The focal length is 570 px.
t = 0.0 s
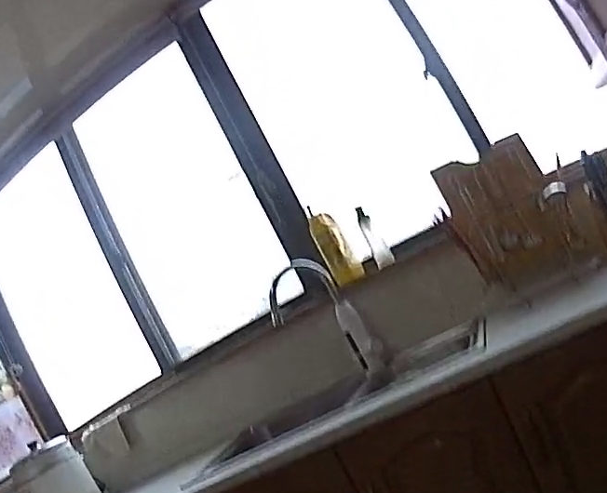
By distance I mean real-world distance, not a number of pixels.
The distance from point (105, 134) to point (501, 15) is 148 cm.
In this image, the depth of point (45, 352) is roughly 225 cm.
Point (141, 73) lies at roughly 210 cm from the camera.
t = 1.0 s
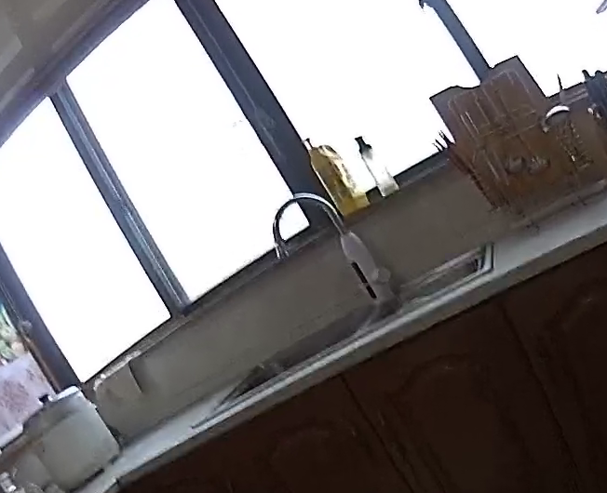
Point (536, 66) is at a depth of 161 cm.
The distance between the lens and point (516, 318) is 102 cm.
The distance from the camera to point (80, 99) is 213 cm.
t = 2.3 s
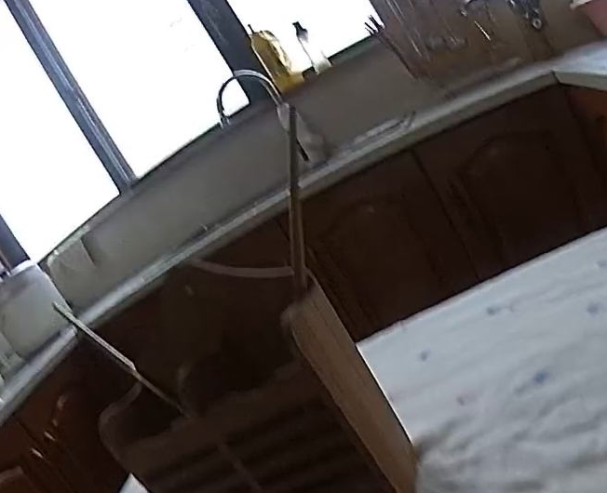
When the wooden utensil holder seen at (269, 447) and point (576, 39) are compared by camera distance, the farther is point (576, 39).
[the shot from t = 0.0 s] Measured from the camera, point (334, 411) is 129 cm away.
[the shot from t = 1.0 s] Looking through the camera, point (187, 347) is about 192 cm away.
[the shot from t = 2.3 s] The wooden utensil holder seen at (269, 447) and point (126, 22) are 212 cm apart.
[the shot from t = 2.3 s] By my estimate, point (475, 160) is 122 cm from the camera.
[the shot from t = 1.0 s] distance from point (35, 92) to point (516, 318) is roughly 205 cm
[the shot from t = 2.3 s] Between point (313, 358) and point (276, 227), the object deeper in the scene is point (276, 227).
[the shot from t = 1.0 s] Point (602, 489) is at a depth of 100 cm.
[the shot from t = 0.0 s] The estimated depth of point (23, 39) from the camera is 172 cm.
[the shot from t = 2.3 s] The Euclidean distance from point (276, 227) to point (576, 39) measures 99 cm.
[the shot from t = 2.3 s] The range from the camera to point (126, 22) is 204 cm.
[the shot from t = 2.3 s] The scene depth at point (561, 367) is 34 cm.
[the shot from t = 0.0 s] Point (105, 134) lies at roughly 215 cm from the camera.
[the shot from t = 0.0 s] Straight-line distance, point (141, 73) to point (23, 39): 51 cm.
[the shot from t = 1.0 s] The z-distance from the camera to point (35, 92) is 215 cm.
